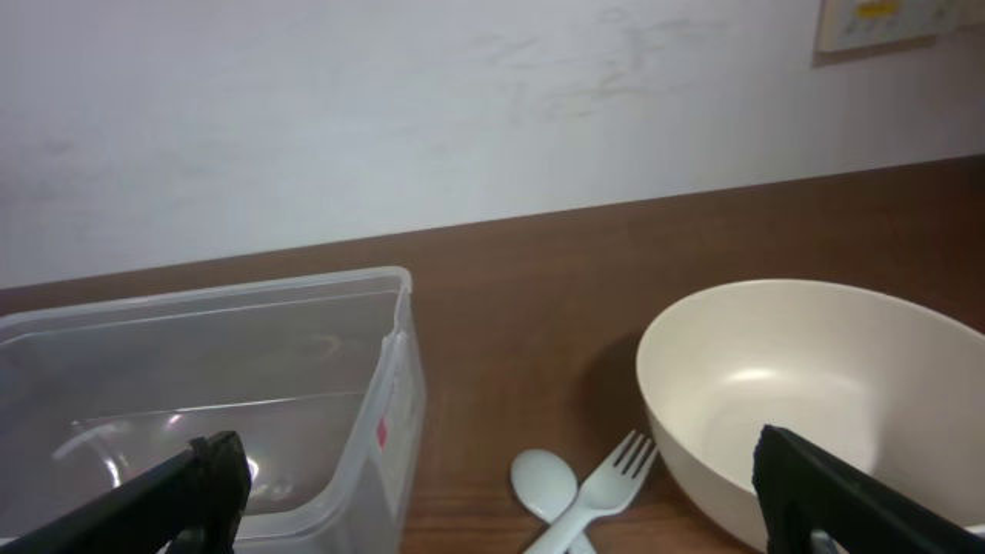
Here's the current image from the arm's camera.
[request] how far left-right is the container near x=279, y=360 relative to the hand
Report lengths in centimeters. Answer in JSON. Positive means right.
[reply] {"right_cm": -15.6}
